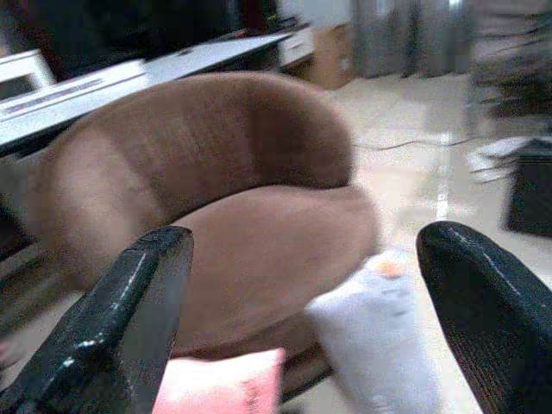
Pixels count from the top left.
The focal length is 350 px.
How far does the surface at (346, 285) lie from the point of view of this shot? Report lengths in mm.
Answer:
It's roughly 731 millimeters from the lens.
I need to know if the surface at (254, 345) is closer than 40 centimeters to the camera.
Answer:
no
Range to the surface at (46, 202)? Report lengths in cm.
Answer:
Close to 80 centimeters.
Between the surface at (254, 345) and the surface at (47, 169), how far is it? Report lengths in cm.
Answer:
It's about 65 centimeters.
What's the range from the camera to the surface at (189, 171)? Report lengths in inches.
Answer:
41 inches from the camera.
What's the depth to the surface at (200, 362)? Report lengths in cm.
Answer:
I'd say 68 centimeters.
